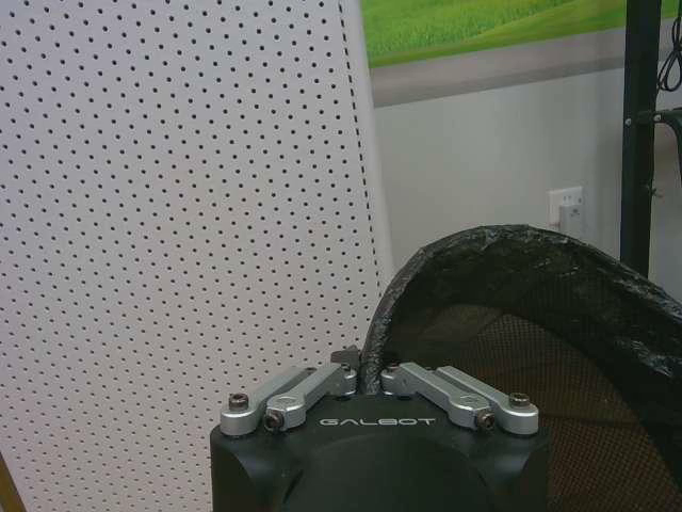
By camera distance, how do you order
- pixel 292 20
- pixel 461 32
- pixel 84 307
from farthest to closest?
1. pixel 461 32
2. pixel 84 307
3. pixel 292 20

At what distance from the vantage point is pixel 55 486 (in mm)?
573

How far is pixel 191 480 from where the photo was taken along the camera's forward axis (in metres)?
0.586

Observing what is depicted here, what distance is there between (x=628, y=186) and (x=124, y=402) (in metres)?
1.039

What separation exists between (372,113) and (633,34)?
0.705 meters

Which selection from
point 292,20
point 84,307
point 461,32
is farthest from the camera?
point 461,32

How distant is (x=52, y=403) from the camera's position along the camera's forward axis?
1.781ft

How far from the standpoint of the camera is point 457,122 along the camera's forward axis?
3.259 ft

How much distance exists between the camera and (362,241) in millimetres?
509

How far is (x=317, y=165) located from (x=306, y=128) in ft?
0.139

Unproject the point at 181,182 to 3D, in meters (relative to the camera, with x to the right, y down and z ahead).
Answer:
(-0.182, -0.089, 0.480)

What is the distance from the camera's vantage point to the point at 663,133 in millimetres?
1009

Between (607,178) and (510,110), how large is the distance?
30.6 centimetres

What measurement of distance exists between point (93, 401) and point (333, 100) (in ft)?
1.589

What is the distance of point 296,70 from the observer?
1.495ft

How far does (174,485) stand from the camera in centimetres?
58.6

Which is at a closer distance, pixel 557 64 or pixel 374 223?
pixel 374 223

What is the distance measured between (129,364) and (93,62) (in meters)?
0.354

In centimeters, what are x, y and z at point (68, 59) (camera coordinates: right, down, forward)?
(-28.8, -21.3, 44.2)

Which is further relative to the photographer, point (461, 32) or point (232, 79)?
point (461, 32)

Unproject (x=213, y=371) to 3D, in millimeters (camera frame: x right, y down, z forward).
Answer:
(-165, 143, 544)

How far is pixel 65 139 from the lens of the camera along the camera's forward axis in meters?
0.462
